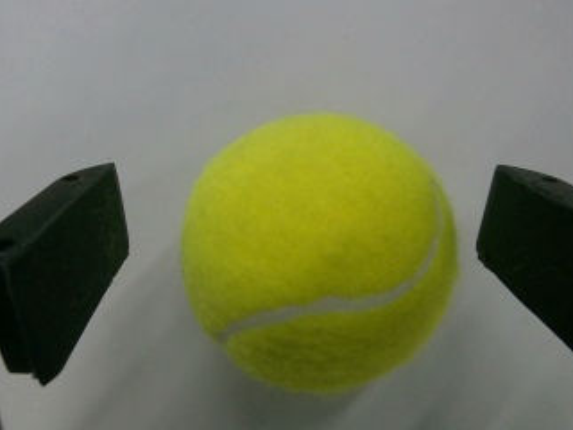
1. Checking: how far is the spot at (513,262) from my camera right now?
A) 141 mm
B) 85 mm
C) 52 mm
B)
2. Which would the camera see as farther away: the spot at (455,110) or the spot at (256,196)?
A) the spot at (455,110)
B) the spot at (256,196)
A)
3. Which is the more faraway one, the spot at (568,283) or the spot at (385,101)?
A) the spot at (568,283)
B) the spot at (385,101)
B)
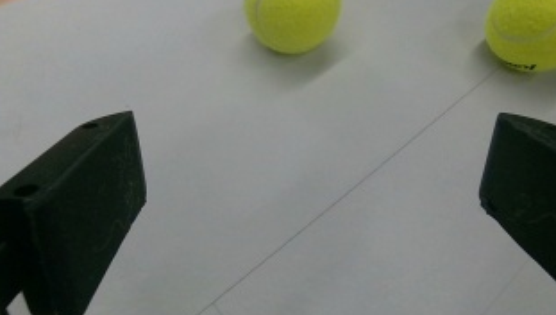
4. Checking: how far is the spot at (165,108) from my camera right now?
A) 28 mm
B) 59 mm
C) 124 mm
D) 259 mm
D)
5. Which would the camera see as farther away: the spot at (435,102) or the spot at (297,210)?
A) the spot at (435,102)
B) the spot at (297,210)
A)
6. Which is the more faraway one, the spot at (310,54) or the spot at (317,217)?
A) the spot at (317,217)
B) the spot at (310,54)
B)
